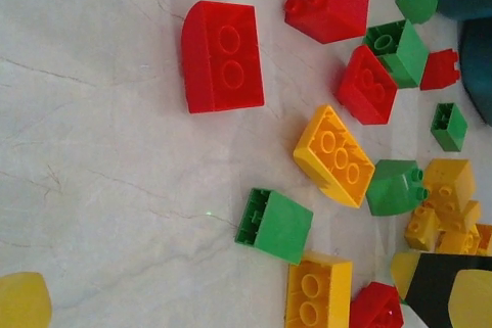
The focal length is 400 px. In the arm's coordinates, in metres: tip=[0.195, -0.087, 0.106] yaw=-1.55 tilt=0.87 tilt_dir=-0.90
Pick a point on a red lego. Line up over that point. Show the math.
Red lego: at (327, 2)
Where the gripper would land: (87, 234)
Gap right in the picture ≈ 0.115 m
Gap up in the picture ≈ 0.113 m
Picture right, in the arm's axes = (cos(yaw), sin(yaw)) = (cos(-1.55), sin(-1.55)) = (0.021, -1.000)
Picture up, in the arm's axes = (-sin(yaw), cos(yaw)) = (1.000, 0.021)
Move = gap right · picture right + gap up · picture up = 0.115 · (0.021, -1.000) + 0.113 · (1.000, 0.021) = (0.115, -0.113) m
Target = tip + move = (0.195, -0.087) + (0.115, -0.113) = (0.310, -0.200) m
Length of the move = √(0.115² + (-0.113)²) = 0.161 m
Lined up to begin with (within 0.02 m)? 0.161 ≥ 0.02, so no
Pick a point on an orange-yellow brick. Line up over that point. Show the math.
Orange-yellow brick: at (318, 298)
Where the gripper would land: (87, 234)
Gap right in the picture ≈ 0.121 m
Gap up in the picture ≈ -0.051 m
Picture right, in the arm's axes = (cos(yaw), sin(yaw)) = (cos(-1.55), sin(-1.55)) = (0.021, -1.000)
Picture up, in the arm's axes = (-sin(yaw), cos(yaw)) = (1.000, 0.021)
Move = gap right · picture right + gap up · picture up = 0.121 · (0.021, -1.000) + (-0.051) · (1.000, 0.021) = (-0.048, -0.122) m
Target = tip + move = (0.195, -0.087) + (-0.048, -0.122) = (0.147, -0.209) m
Length of the move = √((-0.048)² + (-0.122)²) = 0.131 m
Lined up to begin with (within 0.02 m)? 0.131 ≥ 0.02, so no
